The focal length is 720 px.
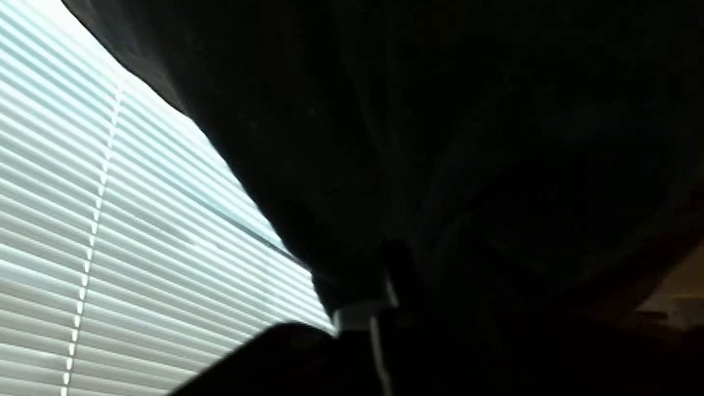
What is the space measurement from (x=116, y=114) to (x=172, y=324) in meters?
0.352

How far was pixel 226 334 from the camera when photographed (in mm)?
1301

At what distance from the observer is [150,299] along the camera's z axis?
1.094m

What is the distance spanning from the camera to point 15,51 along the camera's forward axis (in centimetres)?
85.6

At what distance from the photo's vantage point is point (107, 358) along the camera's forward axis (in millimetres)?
995

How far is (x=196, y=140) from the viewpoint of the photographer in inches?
48.75

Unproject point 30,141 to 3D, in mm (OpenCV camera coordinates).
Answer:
(-407, -71, 876)

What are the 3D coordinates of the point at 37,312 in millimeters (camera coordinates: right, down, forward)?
(-398, 145, 876)

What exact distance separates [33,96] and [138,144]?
0.221 m

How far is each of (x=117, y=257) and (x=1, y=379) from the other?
0.837ft

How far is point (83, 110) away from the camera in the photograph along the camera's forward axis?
3.174 feet

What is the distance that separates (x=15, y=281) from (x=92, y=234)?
5.86 inches

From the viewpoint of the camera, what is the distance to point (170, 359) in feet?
3.727

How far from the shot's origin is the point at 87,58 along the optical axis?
0.977 m

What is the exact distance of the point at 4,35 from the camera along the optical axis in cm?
84.0

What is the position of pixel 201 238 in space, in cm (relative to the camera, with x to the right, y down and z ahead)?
(-26.6, 7.1, 123.9)
